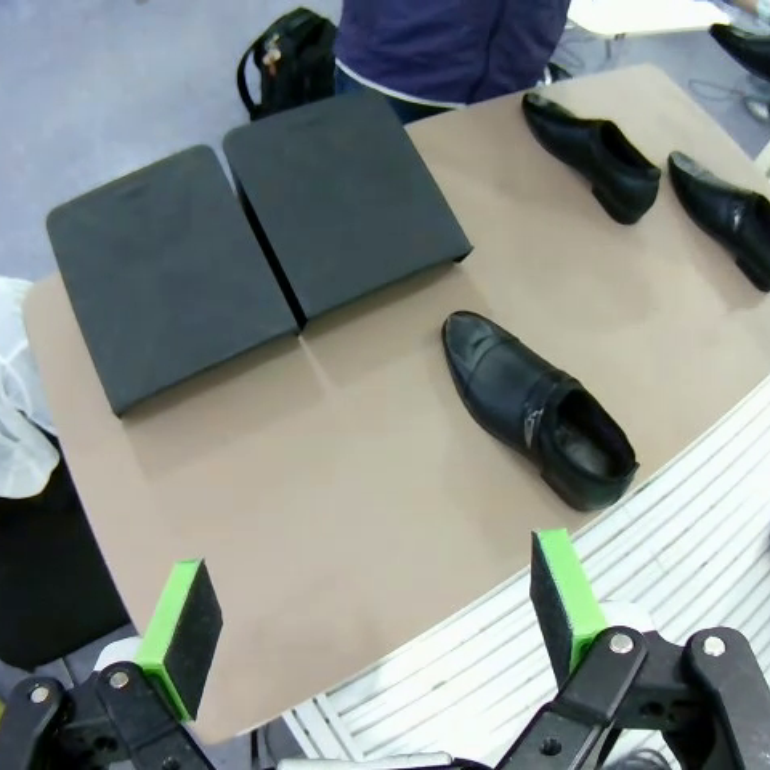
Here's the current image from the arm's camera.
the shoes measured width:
100 millimetres
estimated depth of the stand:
635 millimetres
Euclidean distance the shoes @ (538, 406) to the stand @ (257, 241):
354 millimetres
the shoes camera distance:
562 millimetres
